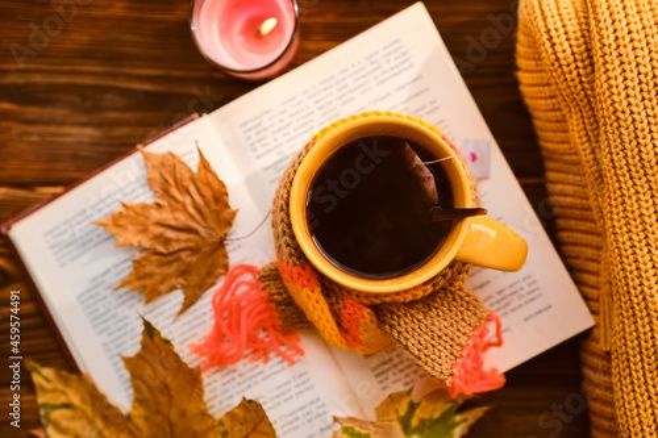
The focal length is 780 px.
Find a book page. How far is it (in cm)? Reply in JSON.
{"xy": [119, 312], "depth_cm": 44.0}
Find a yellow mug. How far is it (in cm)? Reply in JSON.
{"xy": [461, 236], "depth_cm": 34.9}
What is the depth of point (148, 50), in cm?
44.8
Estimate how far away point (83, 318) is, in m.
0.440
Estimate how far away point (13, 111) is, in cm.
45.0
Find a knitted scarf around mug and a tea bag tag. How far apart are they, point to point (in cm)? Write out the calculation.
Knitted scarf around mug: pixel (350, 312), depth ≈ 38.8 cm
Tea bag tag: pixel (477, 157), depth ≈ 43.4 cm
Difference in the image plane ≈ 10.8 cm
Depth difference = 43.4 − 38.8 = 4.6 cm
Straight-line distance = √(difference in the image plane² + depth difference²) = √(10.8² + 4.6²) = 11.7 cm
